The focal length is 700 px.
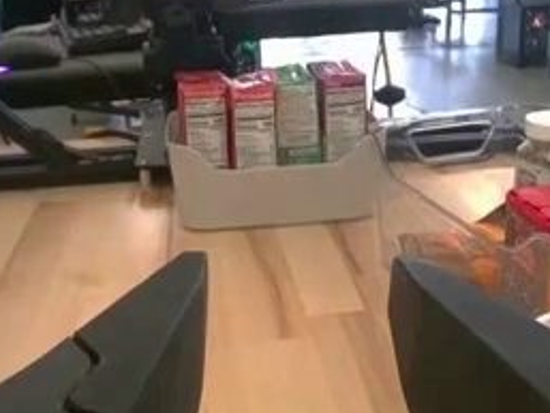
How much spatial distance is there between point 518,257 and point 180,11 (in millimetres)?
326

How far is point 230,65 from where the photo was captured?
698mm

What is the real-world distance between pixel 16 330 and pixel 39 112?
663 millimetres

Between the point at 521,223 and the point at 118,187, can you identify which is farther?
the point at 118,187

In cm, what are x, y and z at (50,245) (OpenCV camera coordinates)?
(-19.7, 3.3, 60.3)

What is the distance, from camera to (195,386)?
0.311 ft

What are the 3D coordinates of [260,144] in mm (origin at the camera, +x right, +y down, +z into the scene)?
(-14, -56, 619)

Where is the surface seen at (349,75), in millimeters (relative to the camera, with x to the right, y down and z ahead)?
(67, -119, 627)

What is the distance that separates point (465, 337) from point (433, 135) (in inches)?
29.83

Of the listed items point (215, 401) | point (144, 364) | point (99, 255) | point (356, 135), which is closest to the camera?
point (144, 364)

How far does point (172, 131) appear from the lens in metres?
0.635

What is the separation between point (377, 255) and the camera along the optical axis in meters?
0.566

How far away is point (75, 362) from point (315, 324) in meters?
0.410

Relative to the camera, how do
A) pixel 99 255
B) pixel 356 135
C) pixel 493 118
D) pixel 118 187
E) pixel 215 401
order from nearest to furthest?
pixel 215 401, pixel 99 255, pixel 356 135, pixel 118 187, pixel 493 118

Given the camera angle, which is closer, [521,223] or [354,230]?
[521,223]

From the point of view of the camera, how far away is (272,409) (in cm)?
39.4

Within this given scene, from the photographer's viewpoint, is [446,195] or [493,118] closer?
[446,195]

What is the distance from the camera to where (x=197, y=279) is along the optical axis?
95 millimetres

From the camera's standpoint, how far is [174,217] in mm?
656

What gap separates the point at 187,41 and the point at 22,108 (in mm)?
486

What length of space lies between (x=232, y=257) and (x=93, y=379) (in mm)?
504

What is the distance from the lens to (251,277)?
54.1 cm

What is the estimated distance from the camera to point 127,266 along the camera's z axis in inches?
22.16
